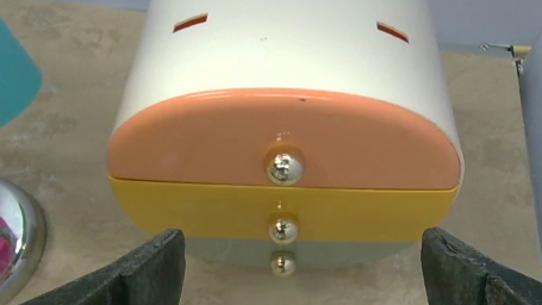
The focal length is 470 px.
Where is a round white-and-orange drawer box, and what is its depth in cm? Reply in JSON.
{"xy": [286, 101], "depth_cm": 22.6}
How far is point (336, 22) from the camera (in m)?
0.253
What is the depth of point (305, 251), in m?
0.383
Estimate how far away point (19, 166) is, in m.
0.485
